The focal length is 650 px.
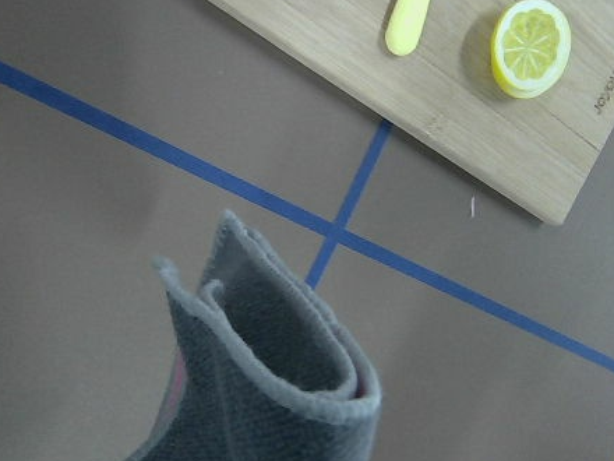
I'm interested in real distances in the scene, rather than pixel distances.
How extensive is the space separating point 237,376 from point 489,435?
438mm

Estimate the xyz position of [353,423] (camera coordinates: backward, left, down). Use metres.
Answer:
(-0.145, -0.010, 0.043)

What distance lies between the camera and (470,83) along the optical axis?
1.433 feet

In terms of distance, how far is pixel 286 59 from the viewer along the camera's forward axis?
392 millimetres

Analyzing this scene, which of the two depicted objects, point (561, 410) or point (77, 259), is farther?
point (561, 410)

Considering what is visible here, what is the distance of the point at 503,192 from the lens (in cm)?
47.6

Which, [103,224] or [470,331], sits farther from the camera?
[470,331]

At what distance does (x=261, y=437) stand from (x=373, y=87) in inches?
11.64

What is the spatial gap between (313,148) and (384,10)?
9.4 centimetres

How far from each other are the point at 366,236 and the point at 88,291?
0.185 meters

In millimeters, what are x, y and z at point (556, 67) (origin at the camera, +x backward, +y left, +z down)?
(-440, -166, -109)

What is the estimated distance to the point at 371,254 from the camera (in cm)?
45.0

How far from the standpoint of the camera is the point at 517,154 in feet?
1.536

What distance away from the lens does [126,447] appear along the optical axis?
0.402 m

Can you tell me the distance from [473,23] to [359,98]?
93 mm

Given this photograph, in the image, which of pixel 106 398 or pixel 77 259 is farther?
pixel 106 398

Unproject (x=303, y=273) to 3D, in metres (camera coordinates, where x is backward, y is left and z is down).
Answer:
(-0.430, 0.002, 0.028)

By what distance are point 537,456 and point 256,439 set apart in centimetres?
48.9

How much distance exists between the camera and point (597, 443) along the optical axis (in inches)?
23.62

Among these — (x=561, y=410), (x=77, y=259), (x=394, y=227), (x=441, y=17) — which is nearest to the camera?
(x=77, y=259)

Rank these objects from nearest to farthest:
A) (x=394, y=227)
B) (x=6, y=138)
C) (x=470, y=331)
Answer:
1. (x=6, y=138)
2. (x=394, y=227)
3. (x=470, y=331)

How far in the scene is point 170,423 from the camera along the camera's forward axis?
0.579 ft

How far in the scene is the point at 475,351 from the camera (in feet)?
1.677
